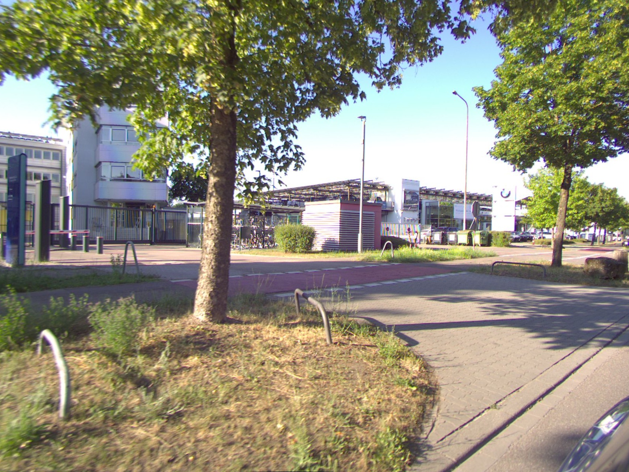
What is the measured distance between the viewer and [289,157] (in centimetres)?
579

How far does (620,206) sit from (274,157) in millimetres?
59150

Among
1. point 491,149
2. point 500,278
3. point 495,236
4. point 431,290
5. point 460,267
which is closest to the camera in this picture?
point 431,290

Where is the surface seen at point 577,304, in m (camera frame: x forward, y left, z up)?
(8.28, -5.32, -1.33)

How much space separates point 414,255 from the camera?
1647cm

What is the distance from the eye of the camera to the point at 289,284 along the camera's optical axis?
8.67 m

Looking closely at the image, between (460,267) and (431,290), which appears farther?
(460,267)

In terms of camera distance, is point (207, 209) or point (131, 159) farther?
point (131, 159)

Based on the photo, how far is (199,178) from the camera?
54081 mm

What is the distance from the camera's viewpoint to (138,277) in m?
8.88

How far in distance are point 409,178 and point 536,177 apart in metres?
28.4

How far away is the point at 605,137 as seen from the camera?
17.0m

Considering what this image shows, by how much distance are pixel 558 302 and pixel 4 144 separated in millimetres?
76927

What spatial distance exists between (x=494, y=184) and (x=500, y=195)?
3.87 feet

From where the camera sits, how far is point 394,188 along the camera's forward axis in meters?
64.1

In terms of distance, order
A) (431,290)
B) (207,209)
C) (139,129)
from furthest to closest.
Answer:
(431,290) > (139,129) > (207,209)

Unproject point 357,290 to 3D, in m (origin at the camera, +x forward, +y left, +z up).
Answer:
(8.61, -0.92, -1.14)

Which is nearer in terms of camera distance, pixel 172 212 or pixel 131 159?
pixel 131 159

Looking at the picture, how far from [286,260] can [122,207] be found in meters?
16.0

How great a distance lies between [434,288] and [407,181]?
56.2 metres

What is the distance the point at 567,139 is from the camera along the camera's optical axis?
1557 centimetres

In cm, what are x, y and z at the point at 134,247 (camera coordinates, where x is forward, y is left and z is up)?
(918, 436, -28)

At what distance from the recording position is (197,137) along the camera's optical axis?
4982 mm
